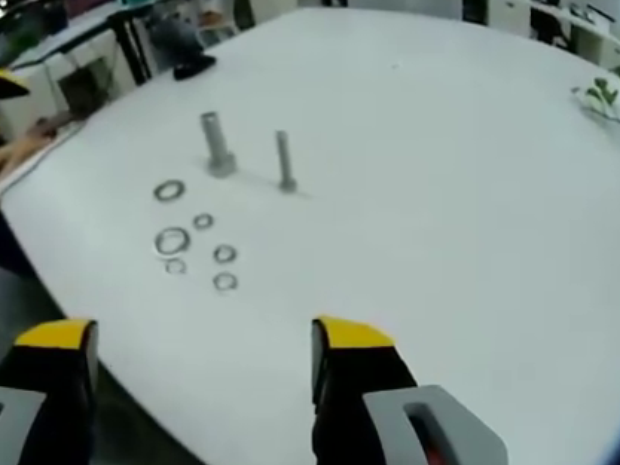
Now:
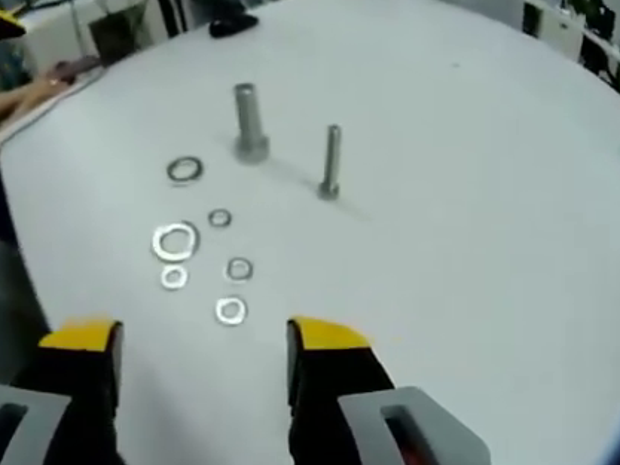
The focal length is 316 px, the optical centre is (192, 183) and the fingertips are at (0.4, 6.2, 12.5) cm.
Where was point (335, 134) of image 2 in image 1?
[283, 137]
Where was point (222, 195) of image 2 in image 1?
[202, 204]
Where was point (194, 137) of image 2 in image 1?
[172, 164]
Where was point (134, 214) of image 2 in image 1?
[132, 231]
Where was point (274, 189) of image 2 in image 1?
[244, 193]
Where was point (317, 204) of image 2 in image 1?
[280, 198]
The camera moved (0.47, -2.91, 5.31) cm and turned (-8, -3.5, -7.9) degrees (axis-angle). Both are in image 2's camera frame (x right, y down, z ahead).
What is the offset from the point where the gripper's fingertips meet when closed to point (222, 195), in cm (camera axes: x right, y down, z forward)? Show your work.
In image 1: (202, 204)
Lens distortion: small
Corrected for the turn = (202, 204) rotated by (8, 3.5, 7.9) degrees = (221, 162)
Disparity in y = 162 - 195 = -33 px
Pixels from centre = 162 - 183 = -21 px
Depth = (focal length * move down - pixels from centre * move ahead) / disparity = (316 * (-2.91) - (-21) * 5.31) / (-33) = (-919.56 - (-111.51)) / (-33) = -808.05 / (-33) = 24.5 cm
Right of the camera = (x - centre x) * depth / focal length = (222 - 192) * 24.5 / 316 = 2.3 cm
Down from the camera = (y - centre y) * depth / focal length = (195 - 183) * 24.5 / 316 = 0.9 cm
From the fingertips = (right, down, depth) - fingertips = (2.3, 0.9, 24.5) - (0.4, 6.2, 12.5) = (1.9, -5.3, 12.0) cm
Is that point where the fingertips would close? no
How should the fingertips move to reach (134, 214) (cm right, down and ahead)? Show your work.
In image 1: (132, 231)
Lens distortion: small
Corrected for the turn = (132, 231) rotated by (8, 3.5, 7.9) degrees = (149, 179)
Disparity in y = 179 - 214 = -35 px
Pixels from centre = 179 - 183 = -4 px
Depth = (focal length * move down - pixels from centre * move ahead) / disparity = (316 * (-2.91) - (-4) * 5.31) / (-35) = (-919.56 - (-21.24)) / (-35) = -898.32 / (-35) = 25.7 cm
Right of the camera = (x - centre x) * depth / focal length = (134 - 192) * 25.7 / 316 = -4.7 cm
Down from the camera = (y - centre y) * depth / focal length = (214 - 183) * 25.7 / 316 = 2.5 cm
From the fingertips = (right, down, depth) - fingertips = (-4.7, 2.5, 25.7) - (0.4, 6.2, 12.5) = (-5.1, -3.7, 13.2) cm
Is that point where the fingertips would close? no
